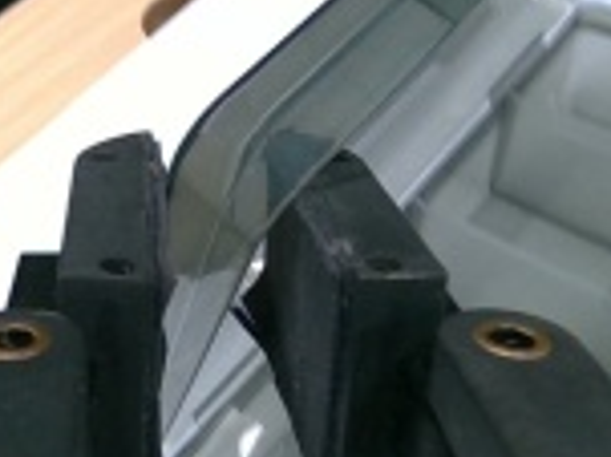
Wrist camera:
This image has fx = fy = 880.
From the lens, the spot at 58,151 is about 31.4 centimetres away.
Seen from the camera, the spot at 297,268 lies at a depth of 9.4 centimetres.
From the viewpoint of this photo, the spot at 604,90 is 29.5 centimetres away.
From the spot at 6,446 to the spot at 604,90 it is 26.8 centimetres.
